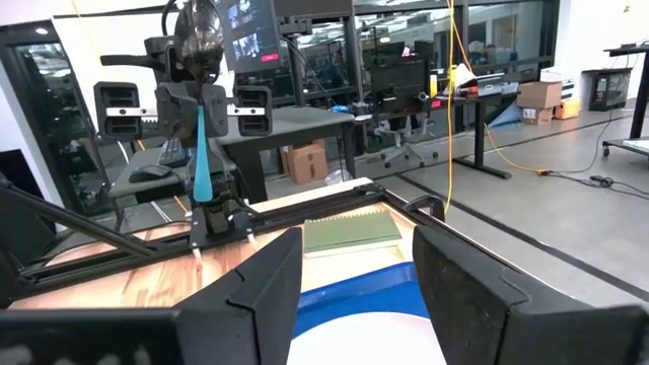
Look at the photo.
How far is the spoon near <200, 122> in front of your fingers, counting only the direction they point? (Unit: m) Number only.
0.277
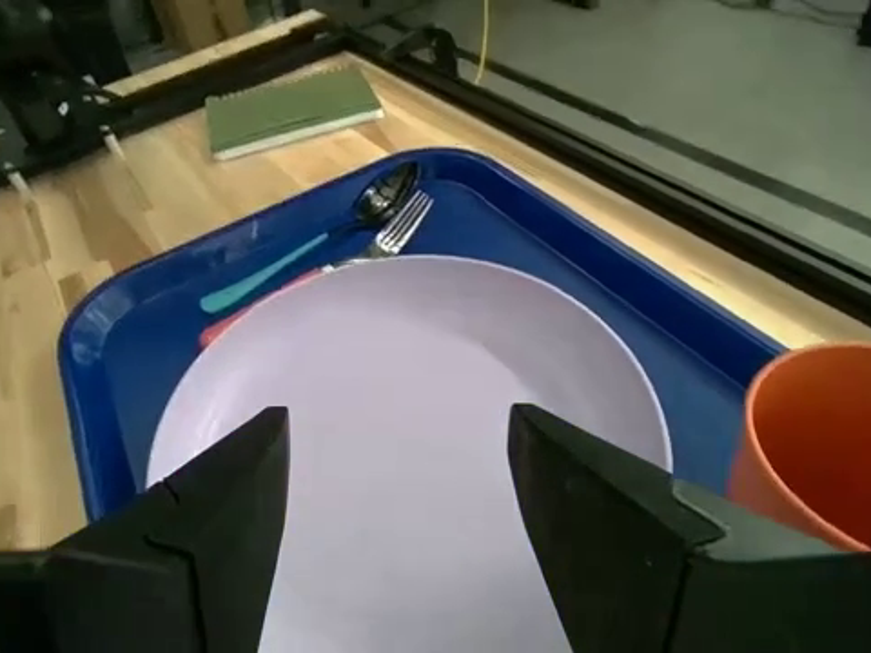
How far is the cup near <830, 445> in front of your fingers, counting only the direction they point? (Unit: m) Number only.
0.096
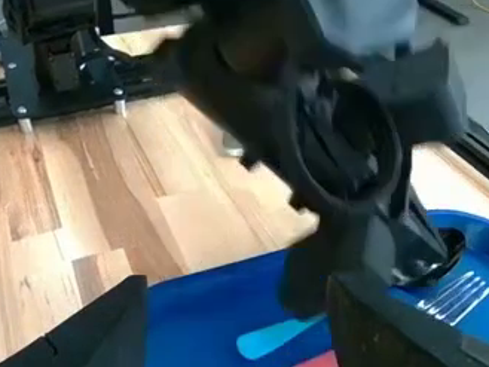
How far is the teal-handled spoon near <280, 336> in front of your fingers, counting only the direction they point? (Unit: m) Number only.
0.195
